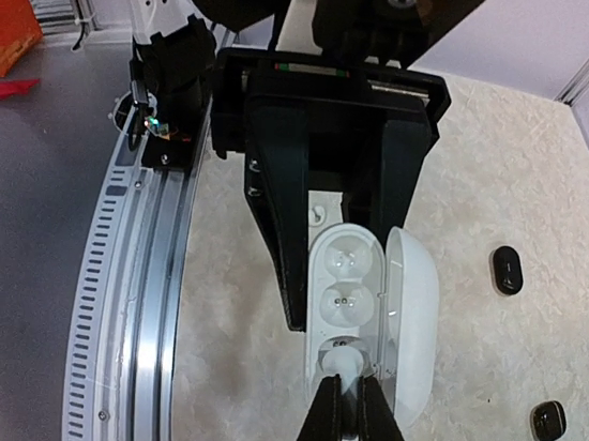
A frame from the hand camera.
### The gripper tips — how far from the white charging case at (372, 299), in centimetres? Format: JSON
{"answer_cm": 3.0}

